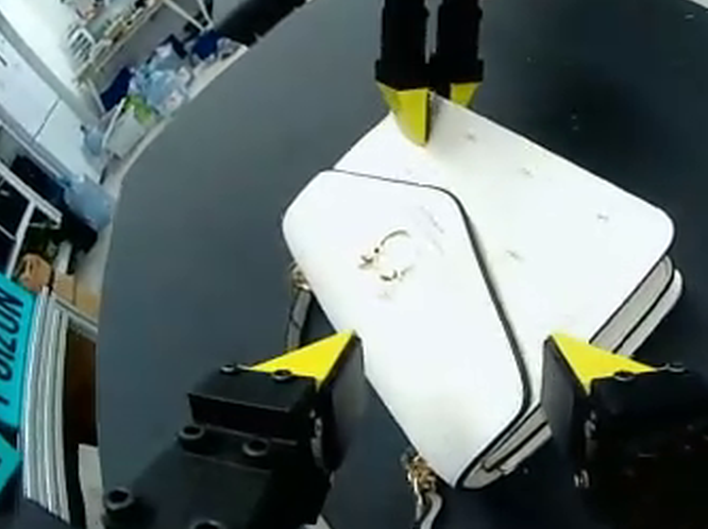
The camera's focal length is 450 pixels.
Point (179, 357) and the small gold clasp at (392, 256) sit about 26.2 cm from each other.
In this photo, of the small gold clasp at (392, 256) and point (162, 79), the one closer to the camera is the small gold clasp at (392, 256).
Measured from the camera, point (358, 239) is 24.1 cm away.
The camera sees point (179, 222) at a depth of 51.3 cm.
